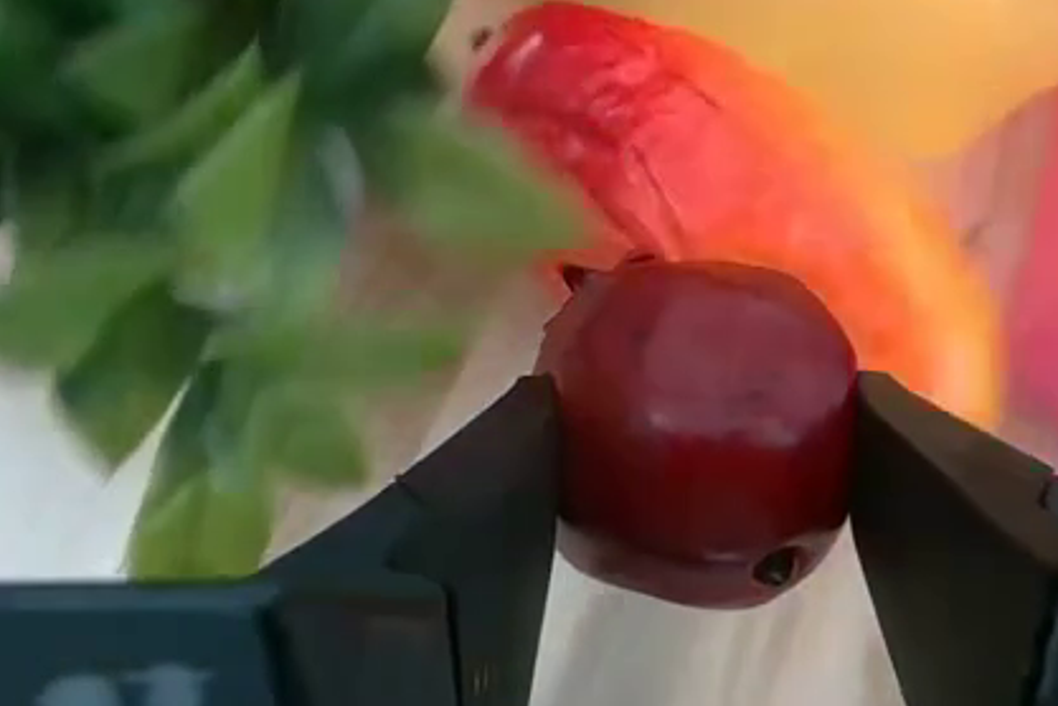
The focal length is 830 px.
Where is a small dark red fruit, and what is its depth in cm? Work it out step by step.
Location: (698, 425)
Endpoints: (688, 605), (701, 262)
Size in the image = √((701 - 688)² + (605 - 262)²) = 343 px
Actual size ≈ 4.1 cm
Distance from the camera = focal length · actual size / size in the image = 830 · 4.1 / 343 = 9.9 cm
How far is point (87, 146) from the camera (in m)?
0.099
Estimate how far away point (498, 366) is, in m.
0.174
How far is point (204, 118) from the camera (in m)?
0.100
